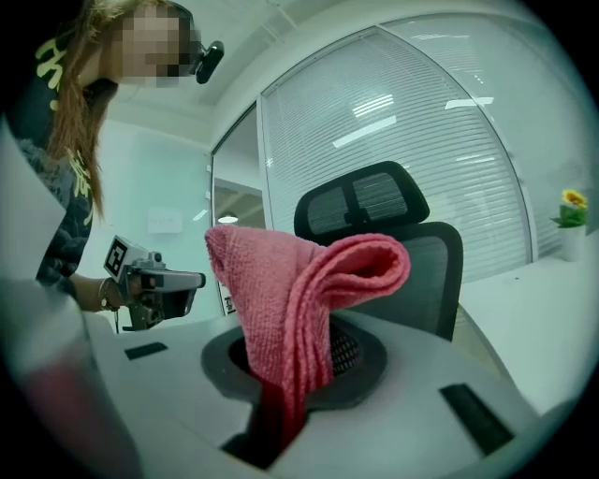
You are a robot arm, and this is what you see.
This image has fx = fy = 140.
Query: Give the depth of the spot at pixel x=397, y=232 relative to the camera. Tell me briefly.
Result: It's roughly 36.3 cm from the lens.
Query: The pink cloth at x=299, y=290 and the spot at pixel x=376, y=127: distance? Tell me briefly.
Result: It's about 68.2 cm.
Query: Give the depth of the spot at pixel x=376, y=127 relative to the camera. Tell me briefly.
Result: 44.9 cm, roughly.
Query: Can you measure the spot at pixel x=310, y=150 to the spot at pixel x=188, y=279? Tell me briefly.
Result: Best guess: 71.1 cm.
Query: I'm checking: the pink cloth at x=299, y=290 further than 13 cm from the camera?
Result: no
